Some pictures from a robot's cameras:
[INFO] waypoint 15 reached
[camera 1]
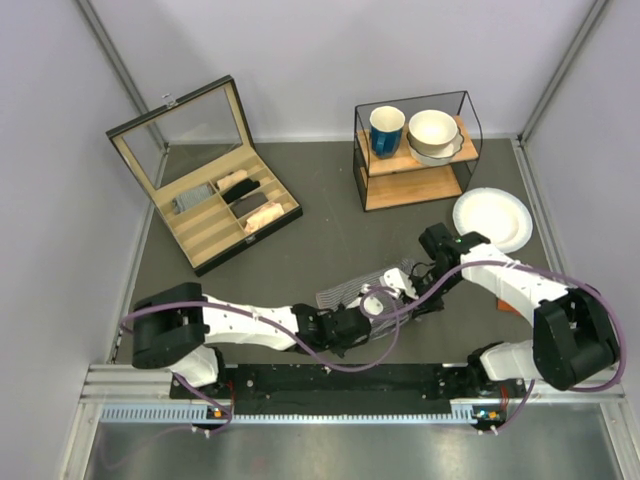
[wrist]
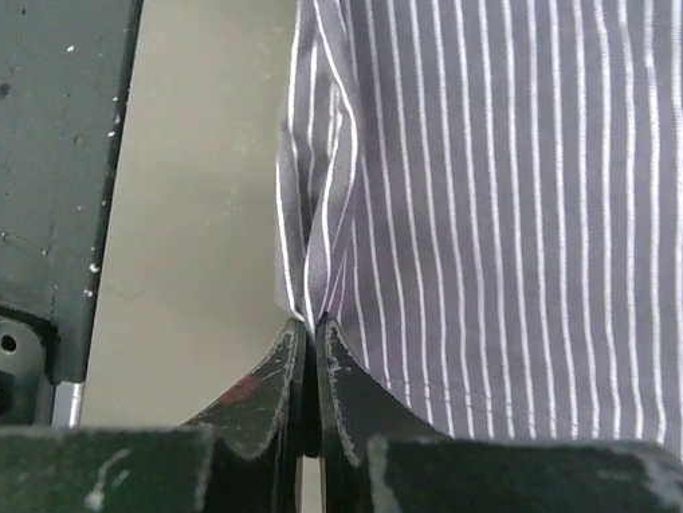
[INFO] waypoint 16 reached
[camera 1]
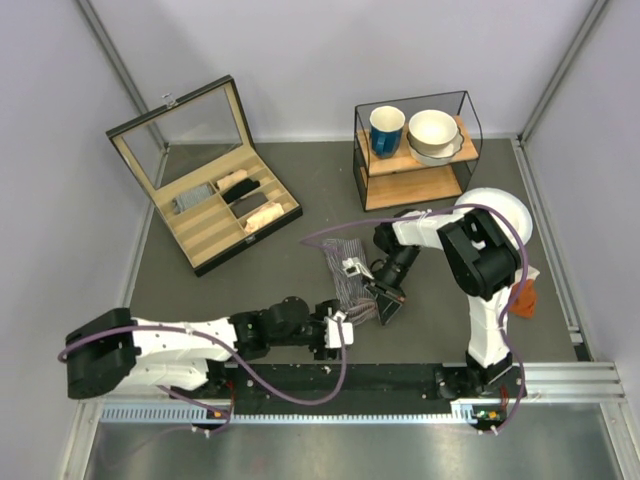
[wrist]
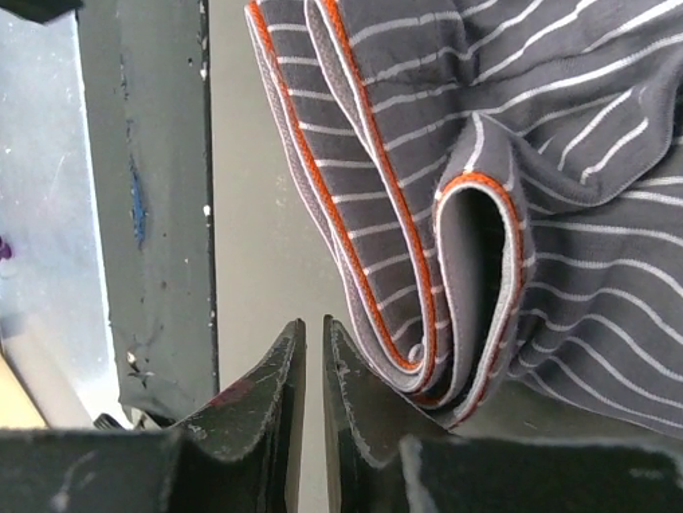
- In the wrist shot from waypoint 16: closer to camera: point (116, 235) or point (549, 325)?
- Point (549, 325)
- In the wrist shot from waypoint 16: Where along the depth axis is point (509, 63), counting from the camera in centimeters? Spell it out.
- Eleven centimetres
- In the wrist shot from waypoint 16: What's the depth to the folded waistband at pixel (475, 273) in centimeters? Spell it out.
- Nine centimetres
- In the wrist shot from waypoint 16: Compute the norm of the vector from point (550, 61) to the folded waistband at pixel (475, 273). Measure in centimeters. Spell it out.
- Five centimetres
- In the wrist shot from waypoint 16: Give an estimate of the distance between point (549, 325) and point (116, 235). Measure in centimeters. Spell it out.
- Twenty-four centimetres
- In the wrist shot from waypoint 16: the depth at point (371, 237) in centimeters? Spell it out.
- Ten centimetres
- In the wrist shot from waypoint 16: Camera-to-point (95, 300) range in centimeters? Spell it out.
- Thirty-three centimetres
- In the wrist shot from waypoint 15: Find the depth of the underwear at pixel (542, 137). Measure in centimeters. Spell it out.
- Sixteen centimetres
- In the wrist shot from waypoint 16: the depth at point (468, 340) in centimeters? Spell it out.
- Nine centimetres
